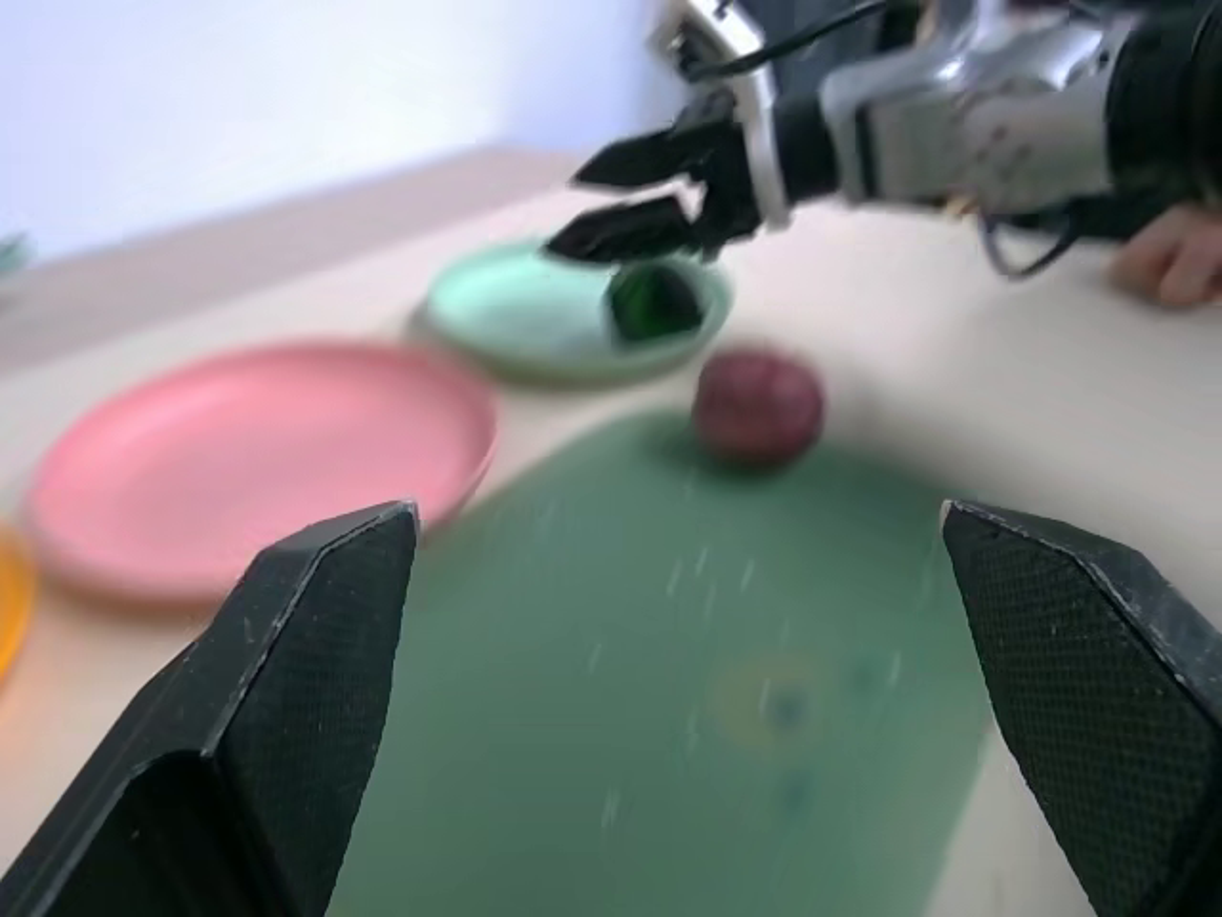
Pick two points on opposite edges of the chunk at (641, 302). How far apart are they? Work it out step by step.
Physical span: about 4.9 cm
Endpoints: (609, 310), (692, 291)
Span in the image = sqrt((692 - 609)^2 + (310 - 291)^2) = 85 px
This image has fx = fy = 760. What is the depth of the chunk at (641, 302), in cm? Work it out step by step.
Distance = focal length * physical span / span in the image = 760 * 4.9 / 85 = 43.8 cm
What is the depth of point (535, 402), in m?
0.40
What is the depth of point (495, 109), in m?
0.89
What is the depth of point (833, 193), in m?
0.35
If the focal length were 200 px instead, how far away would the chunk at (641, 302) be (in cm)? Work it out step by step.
Distance = focal length * physical span / span in the image = 200 * 4.9 / 85 = 11.5 cm
